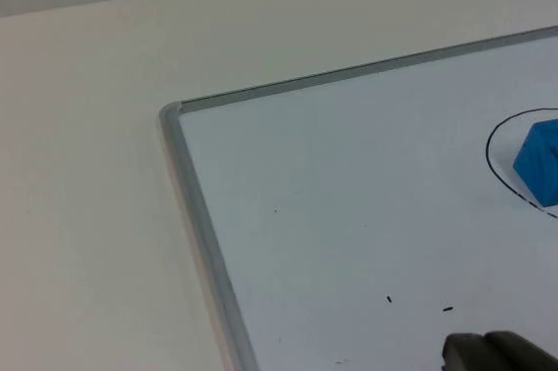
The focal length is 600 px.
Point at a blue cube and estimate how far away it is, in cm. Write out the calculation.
Position in the image: (536, 159)
Opposite edges: (535, 123), (535, 197)
Apparent span = 197 - 123 = 74 px
Real span ≈ 6.1 cm
Depth = focal length · real span / apparent span = 600 · 6.1 / 74 = 49.5 cm
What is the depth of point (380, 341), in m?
0.415
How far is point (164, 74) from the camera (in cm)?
62.2
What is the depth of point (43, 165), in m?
0.534
